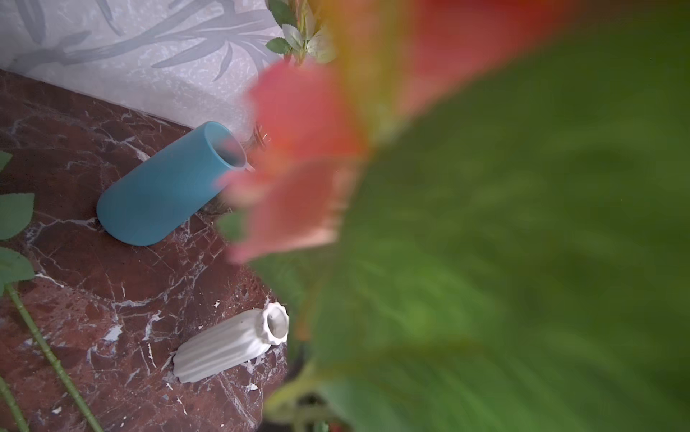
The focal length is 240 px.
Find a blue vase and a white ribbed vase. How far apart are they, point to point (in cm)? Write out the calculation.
Blue vase: at (156, 197), depth ≈ 32.5 cm
White ribbed vase: at (235, 341), depth ≈ 31.4 cm
Offset in the image plane ≈ 20.8 cm
Depth offset = 32.5 − 31.4 = 1.1 cm
Total distance = √(offset in the image plane² + depth offset²) = √(20.8² + 1.1²) = 20.8 cm
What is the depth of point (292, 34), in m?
0.29
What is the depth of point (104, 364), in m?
0.29
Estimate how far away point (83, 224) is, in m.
0.34
